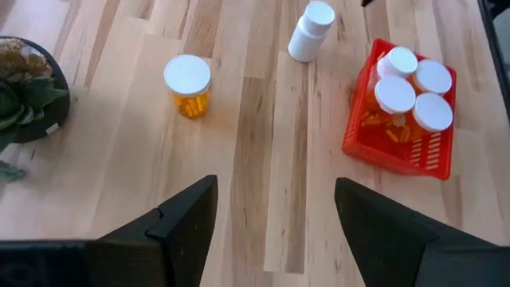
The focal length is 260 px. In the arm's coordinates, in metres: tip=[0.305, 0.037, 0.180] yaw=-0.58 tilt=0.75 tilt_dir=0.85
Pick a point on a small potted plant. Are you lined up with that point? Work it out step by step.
Small potted plant: at (34, 90)
Where the gripper would land if lowered vertically: (244, 228)
Error right in the picture ≈ -0.186 m
Error up in the picture ≈ 0.101 m
Picture right, in the arm's axes = (cos(yaw), sin(yaw)) = (cos(-0.58), sin(-0.58)) = (0.836, -0.548)
Picture up, in the arm's axes = (-sin(yaw), cos(yaw)) = (0.548, 0.836)
Move = error right × picture right + error up × picture up = -0.186 × (0.836, -0.548) + 0.101 × (0.548, 0.836) = (-0.100, 0.186) m
Target = tip + move = (0.305, 0.037) + (-0.100, 0.186) = (0.205, 0.223) m
Distance to move = √((-0.100)² + 0.186²) = 0.211 m
Lined up (within 0.02 m)? 0.211 ≥ 0.02, so no
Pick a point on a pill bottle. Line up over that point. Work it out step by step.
Pill bottle: at (186, 68)
Where the gripper would land if lowered vertically: (244, 228)
Error right in the picture ≈ -0.066 m
Error up in the picture ≈ 0.143 m
Picture right, in the arm's axes = (cos(yaw), sin(yaw)) = (cos(-0.58), sin(-0.58)) = (0.836, -0.548)
Picture up, in the arm's axes = (-sin(yaw), cos(yaw)) = (0.548, 0.836)
Move = error right × picture right + error up × picture up = -0.066 × (0.836, -0.548) + 0.143 × (0.548, 0.836) = (0.023, 0.156) m
Target = tip + move = (0.305, 0.037) + (0.023, 0.156) = (0.328, 0.193) m
Distance to move = √(0.023² + 0.156²) = 0.158 m
Already lined up (within 0.02 m)? 0.158 ≥ 0.02, so no
